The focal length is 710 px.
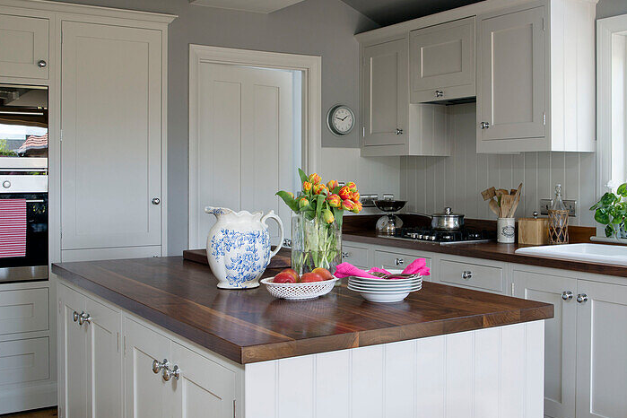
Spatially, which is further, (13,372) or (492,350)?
(13,372)

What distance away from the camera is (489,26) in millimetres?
4082

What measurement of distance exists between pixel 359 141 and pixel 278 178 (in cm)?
67

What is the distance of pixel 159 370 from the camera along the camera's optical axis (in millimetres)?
2126

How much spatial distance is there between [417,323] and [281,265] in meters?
1.25

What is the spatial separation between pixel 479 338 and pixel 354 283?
41 cm

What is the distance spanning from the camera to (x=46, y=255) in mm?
4246

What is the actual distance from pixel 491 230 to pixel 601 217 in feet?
3.17

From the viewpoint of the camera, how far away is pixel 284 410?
1.71 m

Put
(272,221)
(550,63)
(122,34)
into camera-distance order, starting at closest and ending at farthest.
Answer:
(550,63)
(122,34)
(272,221)

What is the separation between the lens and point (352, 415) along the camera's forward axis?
1.82 m

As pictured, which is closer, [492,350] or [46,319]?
[492,350]

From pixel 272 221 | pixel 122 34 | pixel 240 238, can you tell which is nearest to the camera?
pixel 240 238

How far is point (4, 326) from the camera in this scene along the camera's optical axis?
4.16 meters

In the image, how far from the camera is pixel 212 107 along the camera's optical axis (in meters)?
4.88

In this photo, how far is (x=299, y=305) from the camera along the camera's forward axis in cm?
215

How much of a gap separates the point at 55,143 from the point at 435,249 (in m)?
2.30

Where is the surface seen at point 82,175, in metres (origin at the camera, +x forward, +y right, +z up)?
(4.33, -1.38, 0.20)

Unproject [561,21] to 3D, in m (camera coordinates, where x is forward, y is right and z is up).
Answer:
(3.73, 1.33, 1.00)

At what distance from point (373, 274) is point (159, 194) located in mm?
2489

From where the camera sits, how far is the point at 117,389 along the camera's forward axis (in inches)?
98.2

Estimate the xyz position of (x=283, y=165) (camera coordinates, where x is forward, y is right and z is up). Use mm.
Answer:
(5240, -222, 321)
